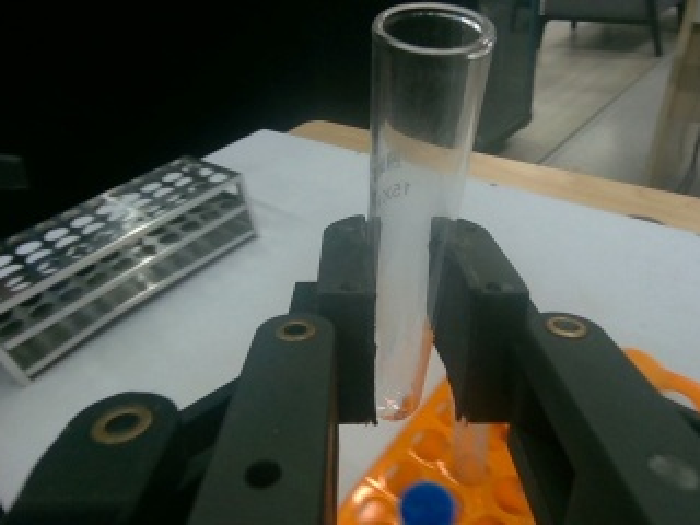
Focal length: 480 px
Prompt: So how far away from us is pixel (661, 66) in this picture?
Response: approximately 2.720 metres

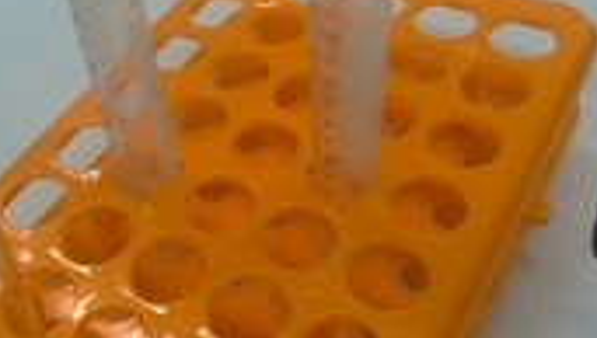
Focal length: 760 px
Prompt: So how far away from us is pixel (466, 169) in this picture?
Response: approximately 0.194 metres

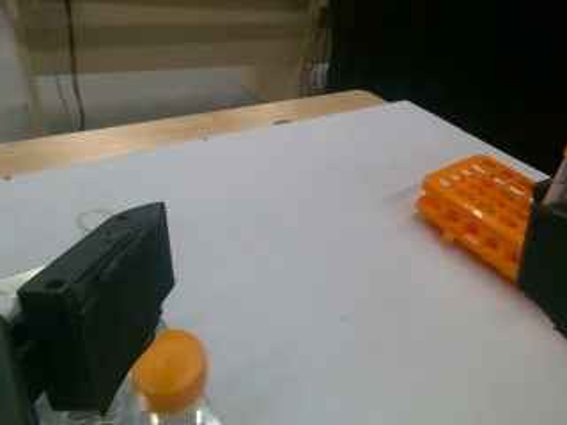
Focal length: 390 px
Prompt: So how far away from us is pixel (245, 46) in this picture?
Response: approximately 1.714 metres

